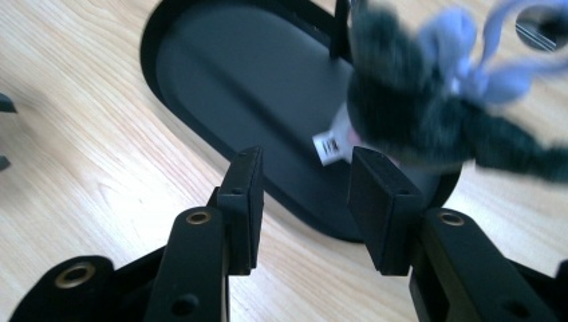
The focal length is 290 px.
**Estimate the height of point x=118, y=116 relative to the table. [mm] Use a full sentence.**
Relative to the table, the height of point x=118, y=116 is 0 mm.

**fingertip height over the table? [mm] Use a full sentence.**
The tool tip's height over the table is 140 mm.

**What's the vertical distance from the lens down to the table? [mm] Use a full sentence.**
The lens's height over the table is 251 mm.

